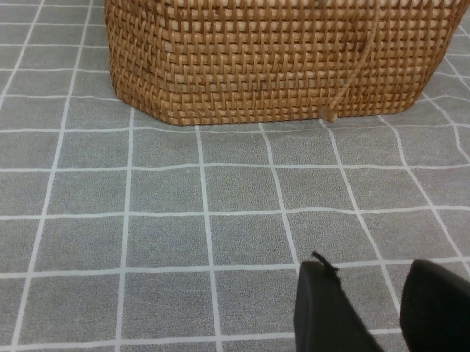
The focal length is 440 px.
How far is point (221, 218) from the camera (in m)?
0.27
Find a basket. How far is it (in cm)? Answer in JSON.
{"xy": [220, 61], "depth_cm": 29.7}
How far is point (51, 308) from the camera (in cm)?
22.3
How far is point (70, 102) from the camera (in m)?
0.34
